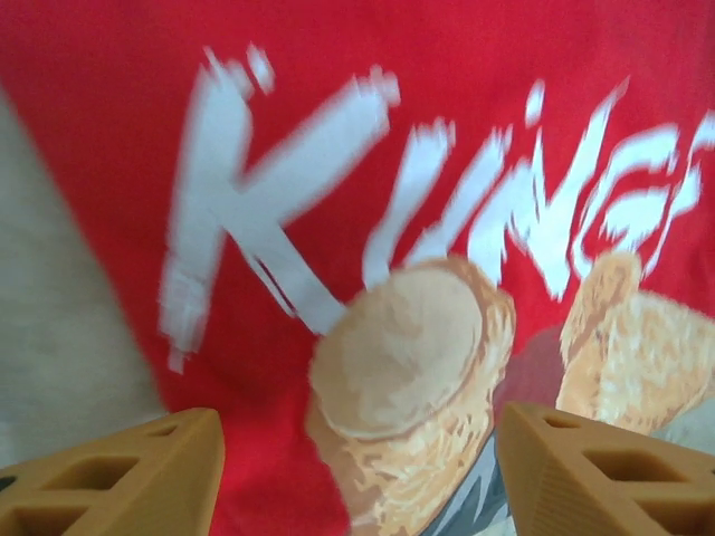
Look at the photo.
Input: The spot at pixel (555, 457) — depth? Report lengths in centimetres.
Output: 6.8
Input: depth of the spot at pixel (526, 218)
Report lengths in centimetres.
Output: 12.5
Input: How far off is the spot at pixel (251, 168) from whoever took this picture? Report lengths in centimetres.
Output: 8.7
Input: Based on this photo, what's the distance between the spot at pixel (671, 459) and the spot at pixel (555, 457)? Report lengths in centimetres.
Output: 1.7
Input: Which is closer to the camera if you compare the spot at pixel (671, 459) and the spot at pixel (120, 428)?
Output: spot at pixel (671, 459)
